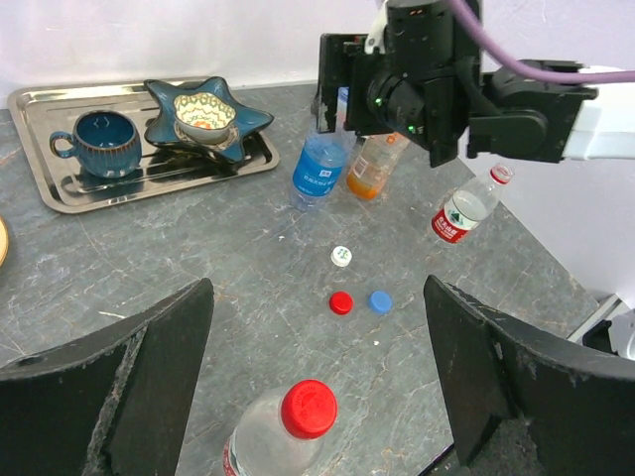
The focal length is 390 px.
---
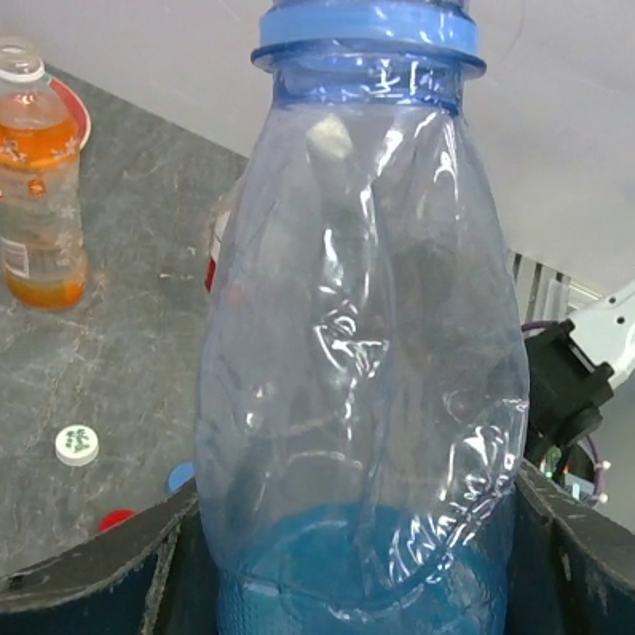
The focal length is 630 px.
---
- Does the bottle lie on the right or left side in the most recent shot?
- Left.
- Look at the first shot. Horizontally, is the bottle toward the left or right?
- Right.
